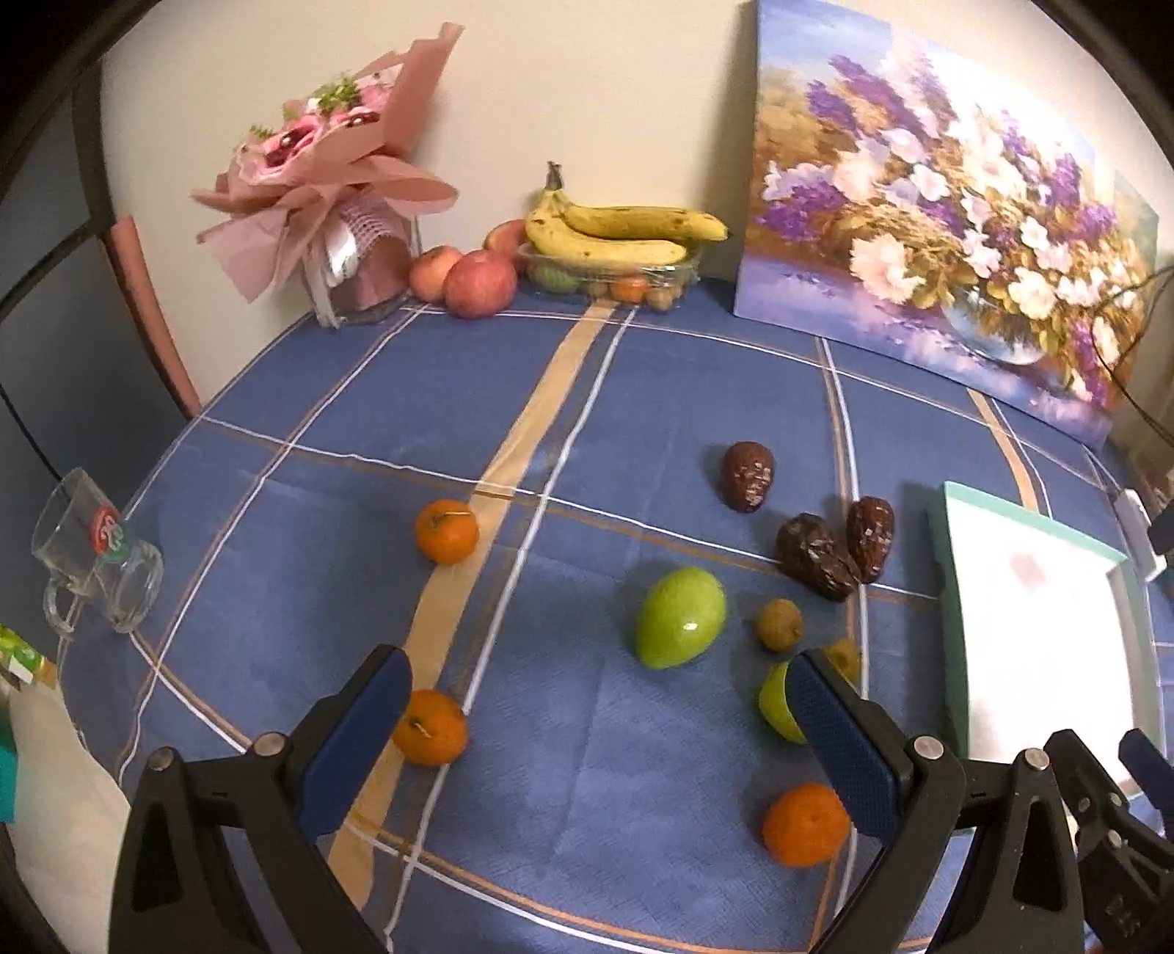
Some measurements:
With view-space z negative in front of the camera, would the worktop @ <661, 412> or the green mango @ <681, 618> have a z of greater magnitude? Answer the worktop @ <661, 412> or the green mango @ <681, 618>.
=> The worktop.
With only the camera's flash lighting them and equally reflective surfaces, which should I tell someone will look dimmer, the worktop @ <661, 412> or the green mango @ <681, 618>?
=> The worktop.
